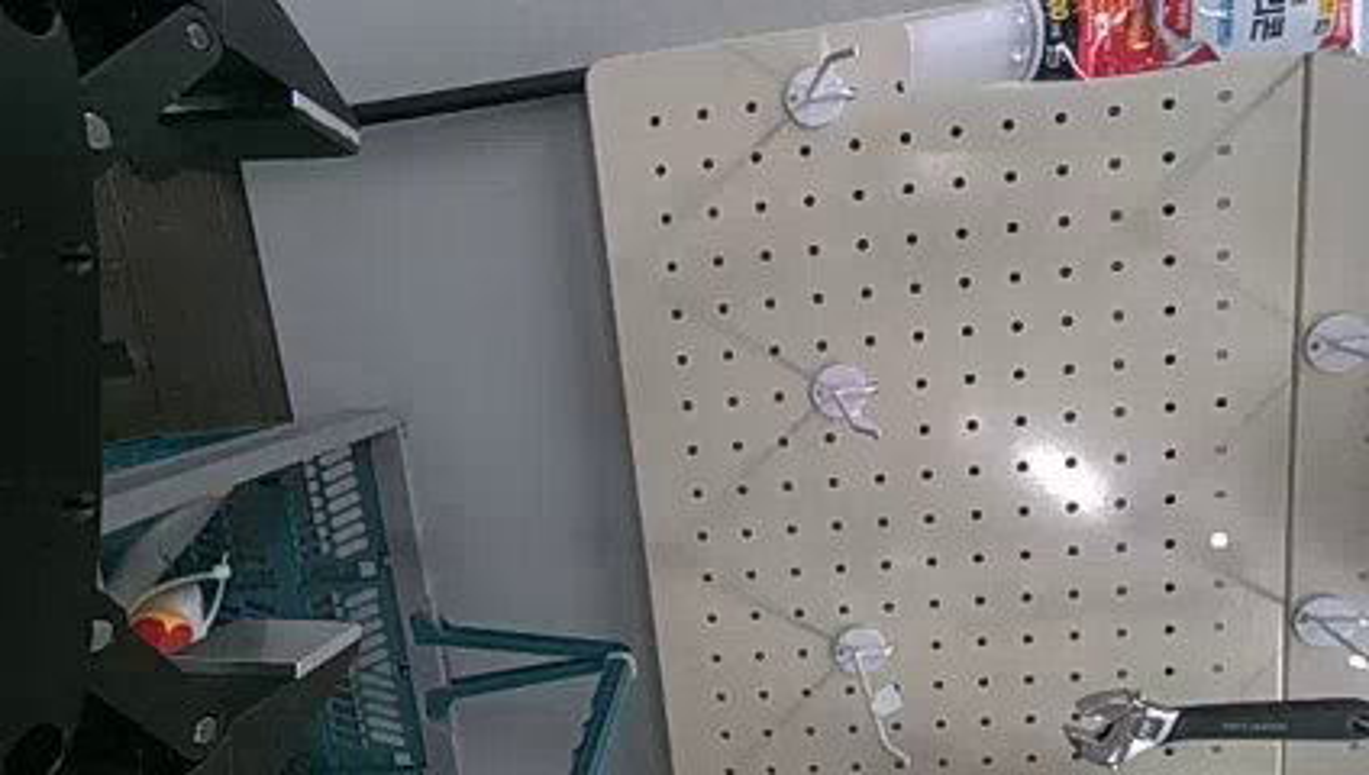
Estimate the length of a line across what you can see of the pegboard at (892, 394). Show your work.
Actual size ≈ 39.7 cm
Edge pixels: (628, 398), (1293, 390)
Size in the image = √((1293 − 628)² + (398 − 390)²) = 665 px
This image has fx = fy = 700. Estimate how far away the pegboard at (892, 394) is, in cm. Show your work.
Distance from the camera = focal length × actual size / size in the image = 700 × 39.7 / 665 = 41.8 cm
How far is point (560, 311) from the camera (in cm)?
47.8
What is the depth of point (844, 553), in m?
0.452
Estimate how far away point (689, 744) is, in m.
0.486
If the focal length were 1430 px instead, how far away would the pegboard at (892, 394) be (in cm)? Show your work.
Distance from the camera = focal length × actual size / size in the image = 1430 × 39.7 / 665 = 85.4 cm
